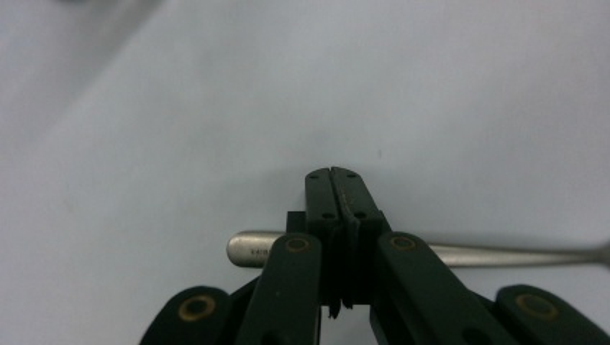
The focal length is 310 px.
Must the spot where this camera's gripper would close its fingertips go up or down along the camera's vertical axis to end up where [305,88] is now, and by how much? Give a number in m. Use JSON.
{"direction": "up", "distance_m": 0.036}

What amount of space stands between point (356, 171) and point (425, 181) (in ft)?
0.078

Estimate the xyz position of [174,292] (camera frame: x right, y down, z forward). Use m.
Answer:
(-0.048, 0.044, 0.114)

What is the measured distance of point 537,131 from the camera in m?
0.104

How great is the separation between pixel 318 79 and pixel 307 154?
0.026 meters

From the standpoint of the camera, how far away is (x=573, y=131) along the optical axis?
103mm

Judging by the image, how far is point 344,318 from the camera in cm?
10.4

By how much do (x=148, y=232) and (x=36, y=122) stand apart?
0.056 meters

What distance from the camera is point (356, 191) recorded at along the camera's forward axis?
83 millimetres

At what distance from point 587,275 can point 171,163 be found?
0.150 metres

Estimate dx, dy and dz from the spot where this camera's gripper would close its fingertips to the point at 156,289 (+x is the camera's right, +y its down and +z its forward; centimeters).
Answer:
(-6.4, 3.6, 0.0)

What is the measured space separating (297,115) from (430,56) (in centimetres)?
4.9

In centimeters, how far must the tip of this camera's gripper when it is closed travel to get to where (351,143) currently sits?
2.0

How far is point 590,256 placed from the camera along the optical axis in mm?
106

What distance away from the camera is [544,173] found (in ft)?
0.344

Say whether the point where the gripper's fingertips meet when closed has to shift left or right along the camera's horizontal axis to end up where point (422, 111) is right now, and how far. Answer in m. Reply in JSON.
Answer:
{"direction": "right", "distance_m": 0.030}

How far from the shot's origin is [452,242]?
4.26 inches

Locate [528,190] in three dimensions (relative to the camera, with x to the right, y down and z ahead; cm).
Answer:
(7.6, 0.6, 10.6)

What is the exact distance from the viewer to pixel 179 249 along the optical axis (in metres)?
0.112

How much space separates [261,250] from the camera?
0.101 metres

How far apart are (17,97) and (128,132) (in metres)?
0.042

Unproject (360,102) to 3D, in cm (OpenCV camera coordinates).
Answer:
(1.9, -2.4, 10.6)
